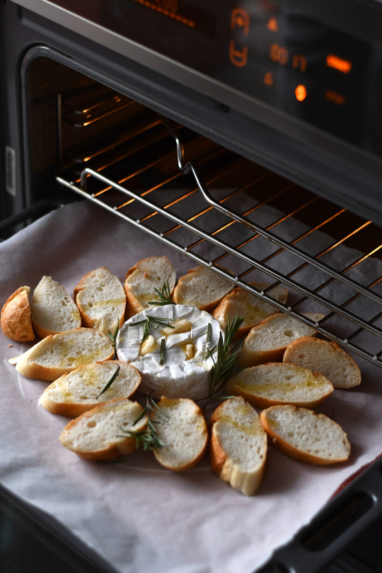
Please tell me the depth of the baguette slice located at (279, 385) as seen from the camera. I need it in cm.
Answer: 105.2
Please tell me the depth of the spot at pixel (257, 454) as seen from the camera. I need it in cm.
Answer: 97.3
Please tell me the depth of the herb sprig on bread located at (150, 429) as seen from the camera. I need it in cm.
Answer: 98.7
